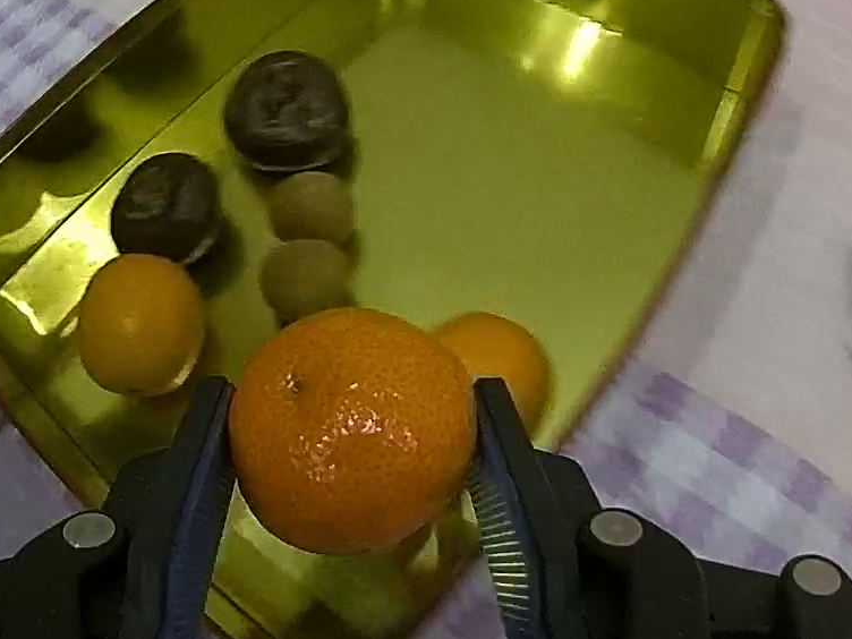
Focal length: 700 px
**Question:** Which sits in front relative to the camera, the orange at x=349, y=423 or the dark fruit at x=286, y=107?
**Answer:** The orange.

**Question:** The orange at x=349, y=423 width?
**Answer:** About 1.4 inches.

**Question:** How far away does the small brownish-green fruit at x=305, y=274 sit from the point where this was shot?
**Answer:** About 7.3 inches.

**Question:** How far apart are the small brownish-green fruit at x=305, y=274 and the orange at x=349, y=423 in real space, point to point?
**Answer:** About 3.7 inches.

